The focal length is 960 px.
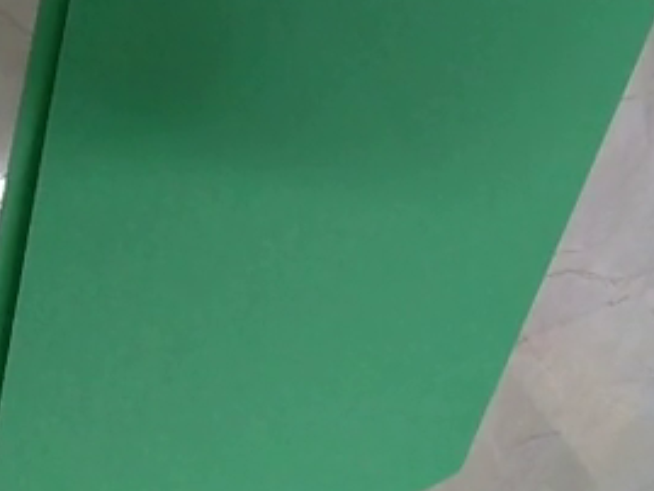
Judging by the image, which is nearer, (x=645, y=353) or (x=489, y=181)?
(x=489, y=181)

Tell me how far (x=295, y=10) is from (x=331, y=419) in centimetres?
7.0

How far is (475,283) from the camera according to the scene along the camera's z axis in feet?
0.498

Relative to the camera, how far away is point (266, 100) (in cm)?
10.0

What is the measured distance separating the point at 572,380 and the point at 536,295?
0.045 meters

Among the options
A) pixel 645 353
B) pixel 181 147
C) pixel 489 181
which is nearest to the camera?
pixel 181 147

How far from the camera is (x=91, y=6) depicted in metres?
0.080

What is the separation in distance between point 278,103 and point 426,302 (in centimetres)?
5.4

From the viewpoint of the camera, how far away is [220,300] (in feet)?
0.366

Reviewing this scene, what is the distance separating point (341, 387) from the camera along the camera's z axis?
0.464ft

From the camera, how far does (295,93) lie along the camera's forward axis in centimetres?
10.2

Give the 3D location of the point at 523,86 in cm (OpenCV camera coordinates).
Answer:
(2.6, -2.1, 13.1)

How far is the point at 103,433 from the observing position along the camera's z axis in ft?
0.363

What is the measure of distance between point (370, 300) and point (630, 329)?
101 millimetres

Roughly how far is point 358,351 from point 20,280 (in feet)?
0.198

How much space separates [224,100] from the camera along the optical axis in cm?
9.6

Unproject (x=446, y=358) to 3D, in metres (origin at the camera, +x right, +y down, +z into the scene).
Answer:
(0.019, 0.019, 0.160)

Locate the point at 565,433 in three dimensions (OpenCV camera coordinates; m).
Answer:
(0.054, 0.043, 0.222)

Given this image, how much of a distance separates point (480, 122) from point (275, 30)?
42mm

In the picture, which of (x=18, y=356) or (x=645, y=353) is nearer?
(x=18, y=356)

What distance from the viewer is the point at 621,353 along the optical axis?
0.218m

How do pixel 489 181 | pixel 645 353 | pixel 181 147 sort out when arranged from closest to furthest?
pixel 181 147 < pixel 489 181 < pixel 645 353
